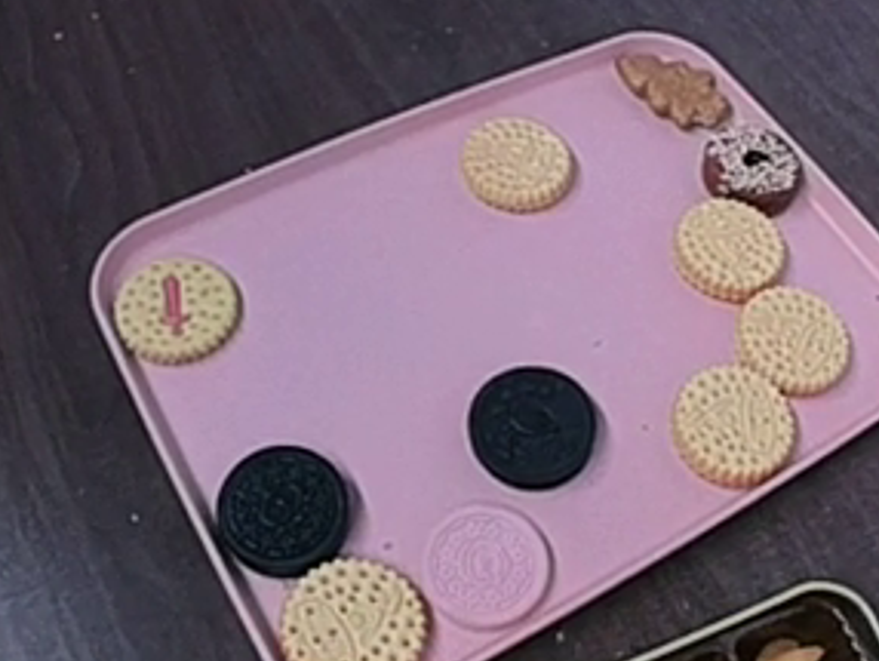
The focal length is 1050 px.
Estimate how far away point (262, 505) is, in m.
0.350
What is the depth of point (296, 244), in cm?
42.2
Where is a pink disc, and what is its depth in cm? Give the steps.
Pixel: (484, 579)
Edge pixels: (425, 567), (548, 567)
Size in the image = 548 − 425 = 123 px
Actual size ≈ 4.2 cm
Distance from the camera = focal length × actual size / size in the image = 1050 × 4.2 / 123 = 35.9 cm
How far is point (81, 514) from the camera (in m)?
0.358
